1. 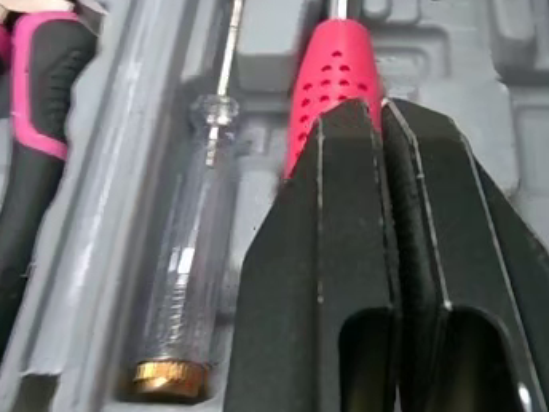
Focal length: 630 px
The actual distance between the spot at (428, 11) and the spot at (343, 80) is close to 4.3 centimeters.
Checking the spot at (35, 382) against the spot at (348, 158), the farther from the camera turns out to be the spot at (35, 382).
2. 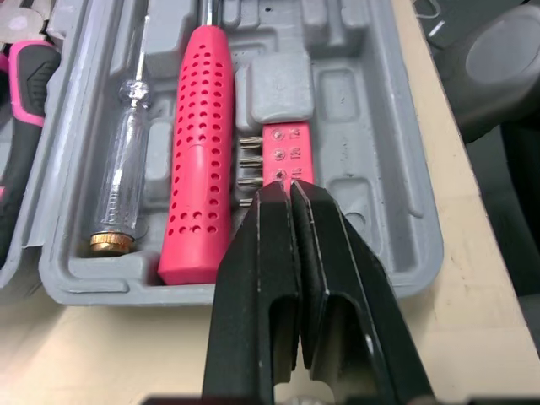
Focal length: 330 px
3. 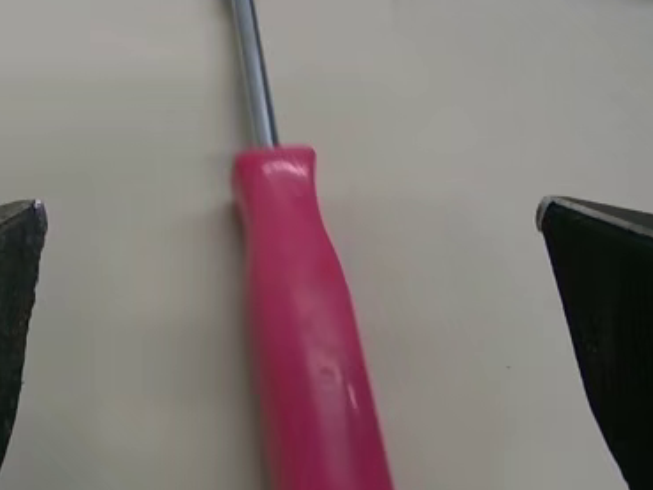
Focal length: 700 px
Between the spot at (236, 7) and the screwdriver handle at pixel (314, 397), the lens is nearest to the screwdriver handle at pixel (314, 397).
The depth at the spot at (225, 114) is 17.8 centimeters.
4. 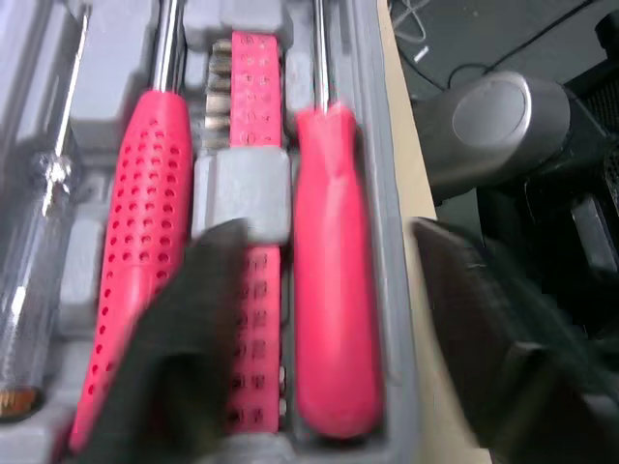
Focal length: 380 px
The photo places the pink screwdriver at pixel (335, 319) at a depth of 8.7 centimeters.
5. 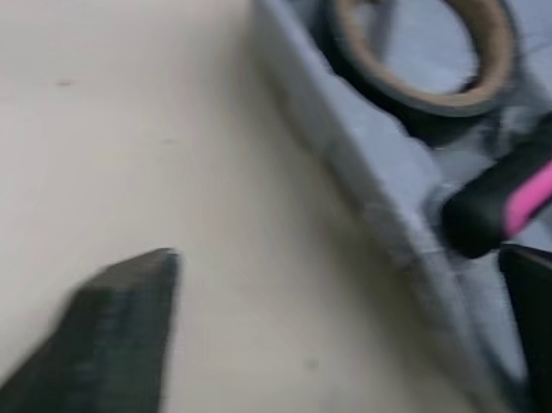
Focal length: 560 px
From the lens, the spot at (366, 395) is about 10.2 centimeters away.
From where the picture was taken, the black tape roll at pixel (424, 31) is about 11.1 centimeters away.
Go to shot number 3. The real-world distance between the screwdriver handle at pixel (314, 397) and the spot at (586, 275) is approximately 5.6 centimeters.
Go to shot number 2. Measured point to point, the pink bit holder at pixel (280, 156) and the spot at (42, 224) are 8.0 centimeters apart.
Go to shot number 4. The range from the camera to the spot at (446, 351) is 8.5 centimeters.
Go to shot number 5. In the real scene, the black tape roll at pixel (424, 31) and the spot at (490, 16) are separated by 1.4 centimeters, point to point.
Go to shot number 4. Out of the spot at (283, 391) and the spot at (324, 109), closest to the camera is the spot at (283, 391).
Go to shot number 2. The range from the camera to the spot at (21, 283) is 10.9 centimeters.
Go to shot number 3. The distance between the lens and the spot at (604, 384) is 8.6 centimeters.
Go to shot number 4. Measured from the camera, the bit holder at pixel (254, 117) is 11.9 centimeters away.
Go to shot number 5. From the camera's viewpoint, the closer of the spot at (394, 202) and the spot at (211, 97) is the spot at (394, 202).
